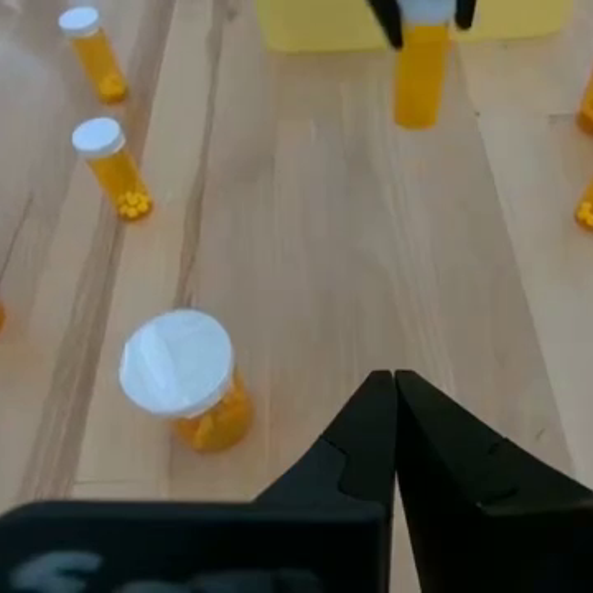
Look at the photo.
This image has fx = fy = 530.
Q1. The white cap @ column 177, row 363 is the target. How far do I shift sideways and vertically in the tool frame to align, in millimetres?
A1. left by 75 millimeters; down by 42 millimeters

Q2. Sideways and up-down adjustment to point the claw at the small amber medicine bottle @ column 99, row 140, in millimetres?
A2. left by 142 millimeters; up by 34 millimeters

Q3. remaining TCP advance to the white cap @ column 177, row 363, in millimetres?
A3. about 91 millimeters

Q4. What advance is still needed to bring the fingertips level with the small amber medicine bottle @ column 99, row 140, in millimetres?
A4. about 205 millimeters

